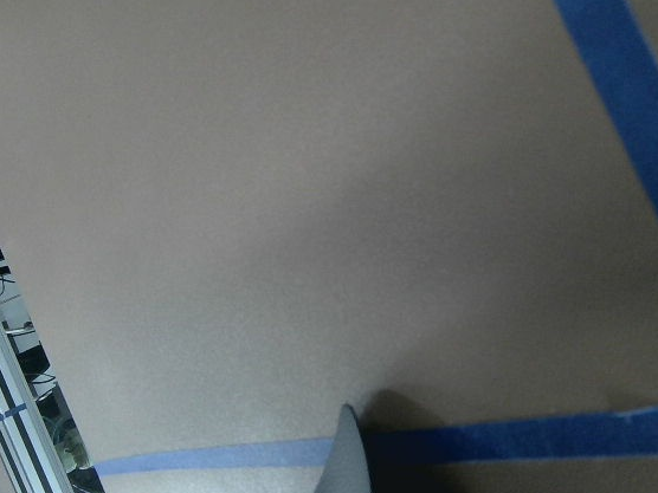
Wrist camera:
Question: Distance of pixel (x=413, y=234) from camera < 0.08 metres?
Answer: No.

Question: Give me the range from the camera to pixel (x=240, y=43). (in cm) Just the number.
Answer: 17.9

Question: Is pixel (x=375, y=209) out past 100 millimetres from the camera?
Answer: Yes.

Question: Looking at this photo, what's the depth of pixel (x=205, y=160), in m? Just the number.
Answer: 0.208

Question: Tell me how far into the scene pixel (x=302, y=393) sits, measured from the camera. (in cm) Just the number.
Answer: 20.0

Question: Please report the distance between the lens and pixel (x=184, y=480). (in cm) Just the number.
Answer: 28.9

